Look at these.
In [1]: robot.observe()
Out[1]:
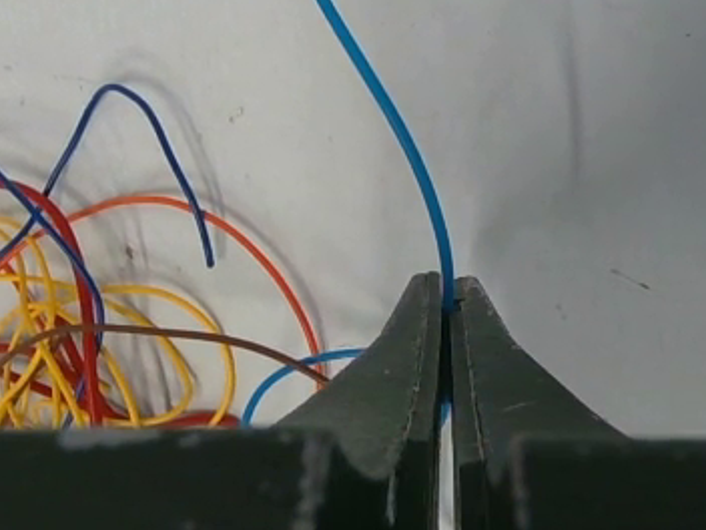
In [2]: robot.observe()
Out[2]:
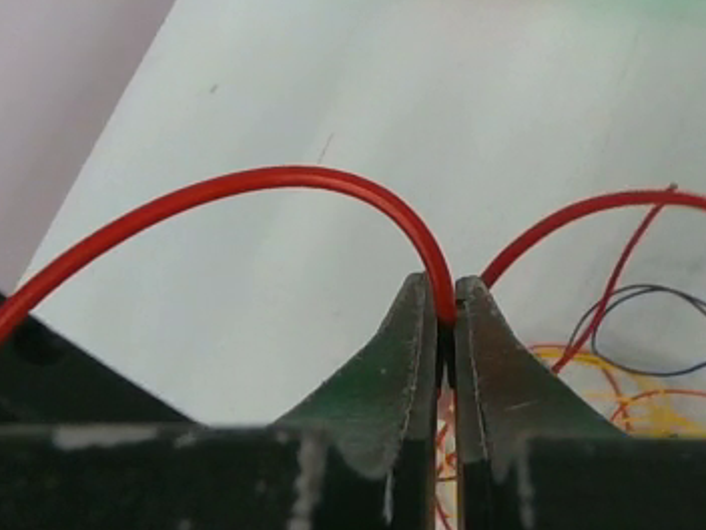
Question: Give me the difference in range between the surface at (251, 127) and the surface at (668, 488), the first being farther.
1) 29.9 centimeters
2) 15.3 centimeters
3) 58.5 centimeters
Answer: 3

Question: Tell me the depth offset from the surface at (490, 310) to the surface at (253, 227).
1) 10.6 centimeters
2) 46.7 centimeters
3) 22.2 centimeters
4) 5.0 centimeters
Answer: 2

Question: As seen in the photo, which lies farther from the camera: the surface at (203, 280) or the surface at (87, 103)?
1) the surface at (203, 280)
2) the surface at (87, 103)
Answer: 2

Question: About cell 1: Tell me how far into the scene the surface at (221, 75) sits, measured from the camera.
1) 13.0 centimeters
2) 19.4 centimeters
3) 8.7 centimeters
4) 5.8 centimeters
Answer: 2

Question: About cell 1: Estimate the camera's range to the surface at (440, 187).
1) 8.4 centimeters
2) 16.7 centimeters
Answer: 2

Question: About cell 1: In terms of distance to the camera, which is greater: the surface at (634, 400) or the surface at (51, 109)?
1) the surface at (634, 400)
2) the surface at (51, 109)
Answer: 2

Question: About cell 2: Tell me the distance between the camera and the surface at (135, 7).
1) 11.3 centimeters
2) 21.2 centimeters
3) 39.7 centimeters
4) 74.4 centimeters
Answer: 4

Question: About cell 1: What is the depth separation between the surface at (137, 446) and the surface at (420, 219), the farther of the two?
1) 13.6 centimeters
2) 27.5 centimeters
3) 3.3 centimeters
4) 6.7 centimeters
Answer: 1

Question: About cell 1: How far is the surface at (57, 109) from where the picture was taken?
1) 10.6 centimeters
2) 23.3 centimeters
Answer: 2

